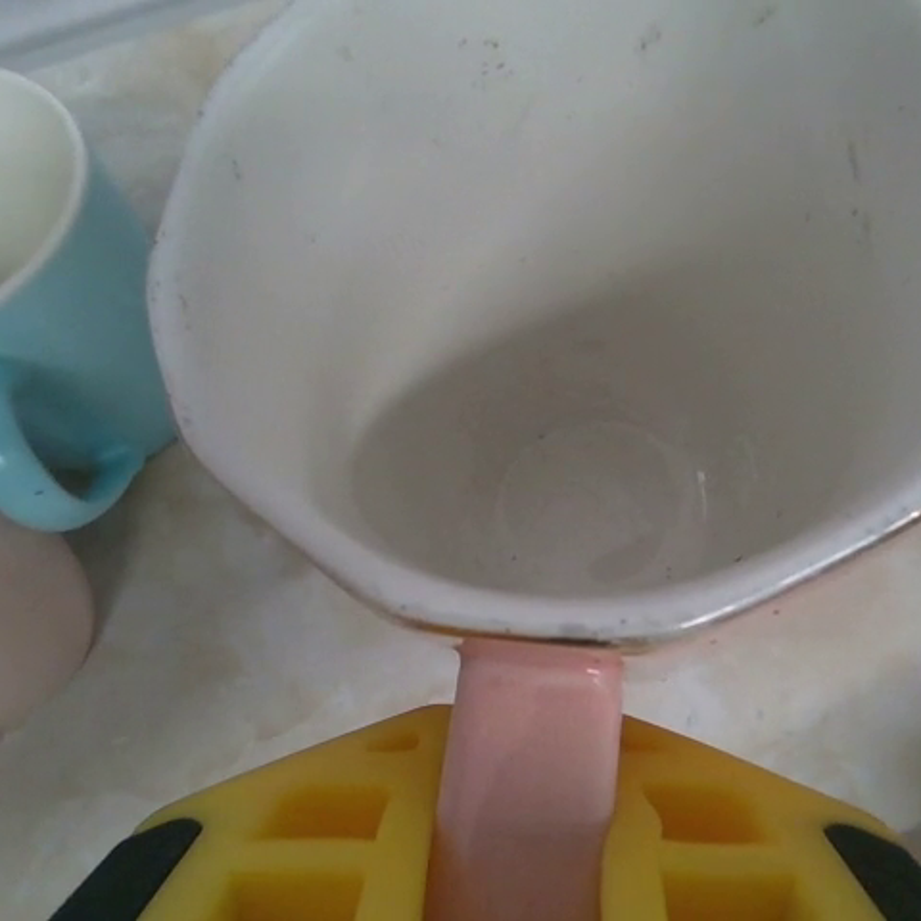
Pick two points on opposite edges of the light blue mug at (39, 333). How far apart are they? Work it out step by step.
Real size ≈ 10.8 cm
Edge pixels: (39, 87), (39, 528)
Size in pixels = 528 − 87 = 441 px
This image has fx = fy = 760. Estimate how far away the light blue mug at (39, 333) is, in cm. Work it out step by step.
Distance from the camera = focal length × real size / size in pixels = 760 × 10.8 / 441 = 18.6 cm
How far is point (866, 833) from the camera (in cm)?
6.2
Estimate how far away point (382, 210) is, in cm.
10.3
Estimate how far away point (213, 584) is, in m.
0.242
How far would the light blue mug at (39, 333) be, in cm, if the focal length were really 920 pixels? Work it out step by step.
Distance from the camera = focal length × real size / size in pixels = 920 × 10.8 / 441 = 22.5 cm
